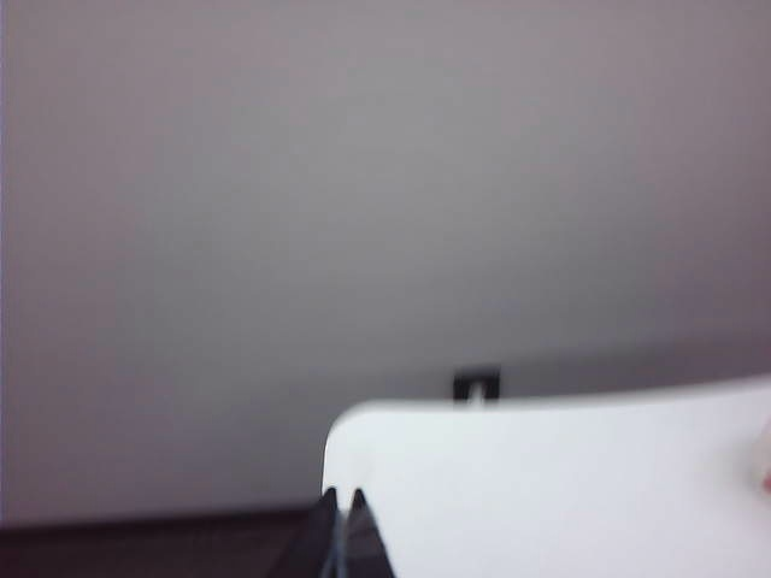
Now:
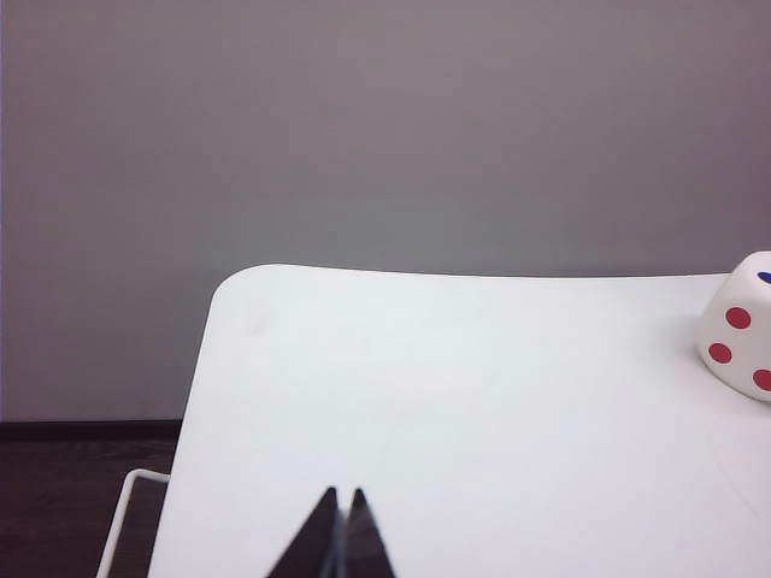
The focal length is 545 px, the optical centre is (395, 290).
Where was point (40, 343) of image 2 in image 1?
[172, 443]
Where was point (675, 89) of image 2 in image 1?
[725, 172]
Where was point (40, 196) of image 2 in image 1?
[169, 328]
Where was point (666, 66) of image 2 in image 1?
[713, 154]
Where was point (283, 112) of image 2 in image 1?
[362, 239]
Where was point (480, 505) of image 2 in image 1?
out of view
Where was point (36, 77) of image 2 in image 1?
[162, 239]
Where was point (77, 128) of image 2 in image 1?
[196, 273]
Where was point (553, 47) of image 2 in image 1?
[599, 155]
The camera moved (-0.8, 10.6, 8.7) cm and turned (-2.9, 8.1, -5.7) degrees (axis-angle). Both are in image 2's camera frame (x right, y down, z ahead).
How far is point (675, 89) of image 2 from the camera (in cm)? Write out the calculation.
Same point in image 1: (725, 172)
Lens distortion: small
With the camera's turn undone = (725, 172) rotated by (2.9, -8.1, 5.7) degrees = (641, 180)
Shift in y = 180 - 89 = 91 px
Pixels from centre = 180 - 290 = -110 px
Depth = (focal length * move down - pixels from centre * move ahead) / shift = (545 * 10.6 - (-110) * 8.7) / 91 = (5777 - (-957)) / 91 = 6734 / 91 = 74.0 cm
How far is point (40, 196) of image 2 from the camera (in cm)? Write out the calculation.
Same point in image 1: (169, 328)
Lens distortion: small
With the camera's turn undone = (169, 328) rotated by (2.9, -8.1, 5.7) degrees = (71, 274)
Shift in y = 274 - 196 = 78 px
Pixels from centre = 274 - 290 = -16 px
Depth = (focal length * move down - pixels from centre * move ahead) / shift = (545 * 10.6 - (-16) * 8.7) / 78 = (5777 - (-139.2)) / 78 = 5916.2 / 78 = 75.8 cm
